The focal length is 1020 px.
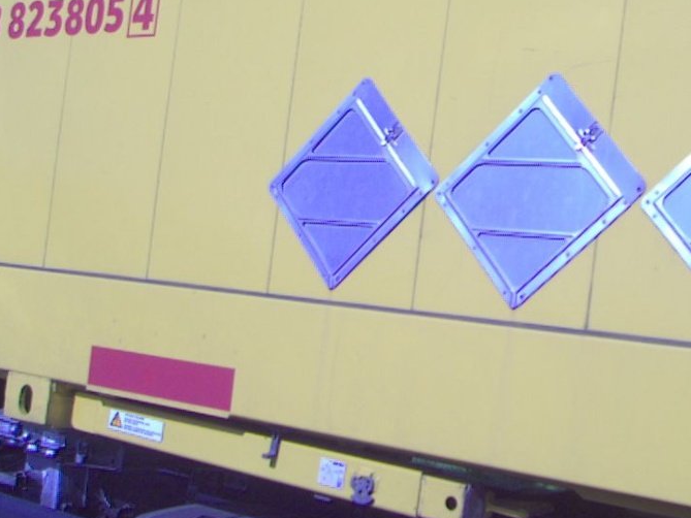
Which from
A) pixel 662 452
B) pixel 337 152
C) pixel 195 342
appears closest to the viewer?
pixel 662 452

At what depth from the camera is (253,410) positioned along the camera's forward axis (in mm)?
2391

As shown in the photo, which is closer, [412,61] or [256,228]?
[412,61]

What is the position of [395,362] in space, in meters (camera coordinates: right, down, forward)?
(0.11, 0.22, 2.20)

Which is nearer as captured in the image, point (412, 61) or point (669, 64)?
point (669, 64)

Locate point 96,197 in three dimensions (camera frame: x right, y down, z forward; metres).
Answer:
(-0.65, -0.15, 2.77)

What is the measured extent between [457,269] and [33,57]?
4.97 ft

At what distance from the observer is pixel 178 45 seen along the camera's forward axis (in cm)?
267

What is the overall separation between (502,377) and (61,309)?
1.33 metres

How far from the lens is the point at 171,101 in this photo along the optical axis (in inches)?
104

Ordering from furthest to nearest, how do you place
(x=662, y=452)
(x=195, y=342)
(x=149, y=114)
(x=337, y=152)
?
(x=149, y=114)
(x=195, y=342)
(x=337, y=152)
(x=662, y=452)

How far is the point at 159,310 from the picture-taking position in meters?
2.62

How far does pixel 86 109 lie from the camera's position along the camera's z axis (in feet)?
9.31

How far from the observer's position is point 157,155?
8.80 feet

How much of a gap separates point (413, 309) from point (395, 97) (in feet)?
1.48

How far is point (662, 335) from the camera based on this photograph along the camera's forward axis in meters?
1.89

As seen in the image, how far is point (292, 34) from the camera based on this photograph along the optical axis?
2.47 meters

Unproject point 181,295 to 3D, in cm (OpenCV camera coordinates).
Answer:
(-41, 9, 257)

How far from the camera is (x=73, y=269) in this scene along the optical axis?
2.82 meters

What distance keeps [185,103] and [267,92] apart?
0.26 m

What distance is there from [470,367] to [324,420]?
376 millimetres

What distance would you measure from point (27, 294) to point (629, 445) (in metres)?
1.77
